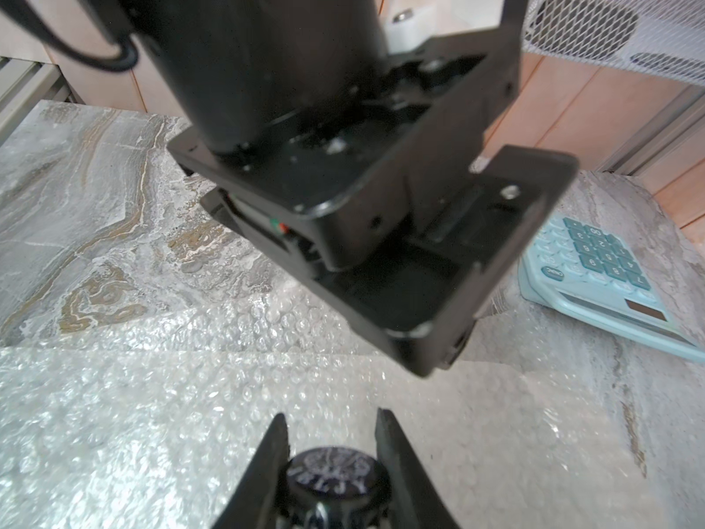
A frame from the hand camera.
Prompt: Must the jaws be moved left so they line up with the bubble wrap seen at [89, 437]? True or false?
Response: True.

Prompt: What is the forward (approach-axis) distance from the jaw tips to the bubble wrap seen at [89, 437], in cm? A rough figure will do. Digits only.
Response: 4

